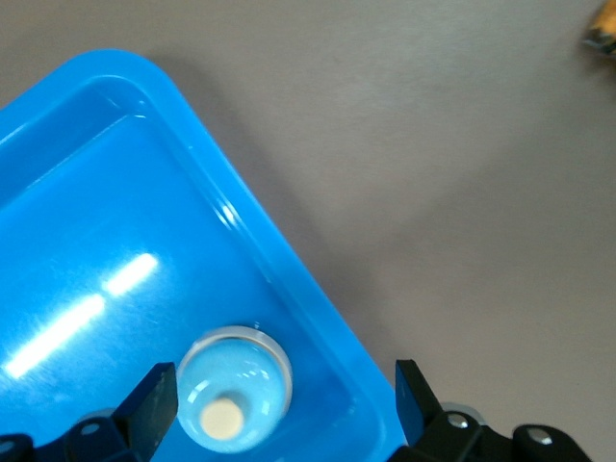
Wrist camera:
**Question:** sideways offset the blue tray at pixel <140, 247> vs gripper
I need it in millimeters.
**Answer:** Roughly 85 mm to the left for the blue tray at pixel <140, 247>.

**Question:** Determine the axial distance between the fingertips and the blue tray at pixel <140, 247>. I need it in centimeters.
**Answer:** 5.3 cm more.

